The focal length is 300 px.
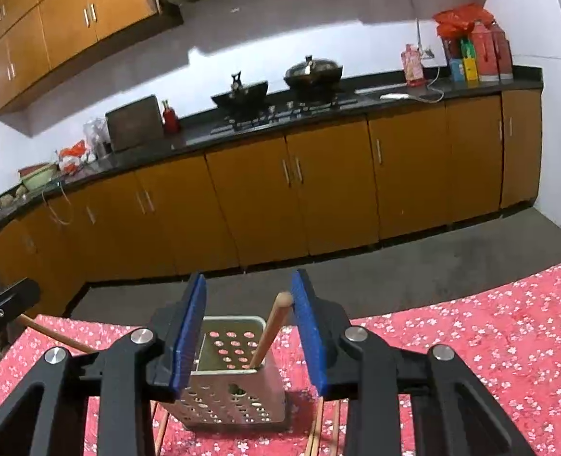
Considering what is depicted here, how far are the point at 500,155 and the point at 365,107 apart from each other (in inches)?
33.09

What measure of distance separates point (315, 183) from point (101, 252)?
1330 millimetres

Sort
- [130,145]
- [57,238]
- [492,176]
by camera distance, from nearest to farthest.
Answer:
[492,176] → [57,238] → [130,145]

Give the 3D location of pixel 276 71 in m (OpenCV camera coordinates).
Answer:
(-0.009, -0.937, 1.619)

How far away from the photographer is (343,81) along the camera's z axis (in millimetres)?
1625

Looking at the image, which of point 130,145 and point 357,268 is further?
point 130,145

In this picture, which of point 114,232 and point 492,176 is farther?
point 114,232

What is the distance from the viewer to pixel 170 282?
171.1 cm

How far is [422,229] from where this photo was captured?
58.29 inches

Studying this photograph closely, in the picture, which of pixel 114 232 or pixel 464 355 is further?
pixel 114 232

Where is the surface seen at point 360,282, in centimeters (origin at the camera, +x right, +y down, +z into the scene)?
(38.7, 26.5, 138.5)

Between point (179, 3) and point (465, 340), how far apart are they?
1.99m

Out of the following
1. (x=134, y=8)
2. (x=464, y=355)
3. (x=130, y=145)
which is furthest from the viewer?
(x=130, y=145)

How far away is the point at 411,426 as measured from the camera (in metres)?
0.25

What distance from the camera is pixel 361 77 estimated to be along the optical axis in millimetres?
1609

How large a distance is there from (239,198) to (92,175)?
32.69 inches

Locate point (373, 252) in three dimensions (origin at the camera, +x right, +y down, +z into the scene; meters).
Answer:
(0.508, 0.136, 1.560)

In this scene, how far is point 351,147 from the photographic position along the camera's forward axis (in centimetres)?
127.5

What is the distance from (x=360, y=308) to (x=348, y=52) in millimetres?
1438

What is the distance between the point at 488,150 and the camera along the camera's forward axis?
1.24m

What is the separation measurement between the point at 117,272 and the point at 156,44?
4.942ft

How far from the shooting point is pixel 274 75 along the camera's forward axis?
1.63 metres

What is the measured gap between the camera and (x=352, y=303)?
1.28 metres
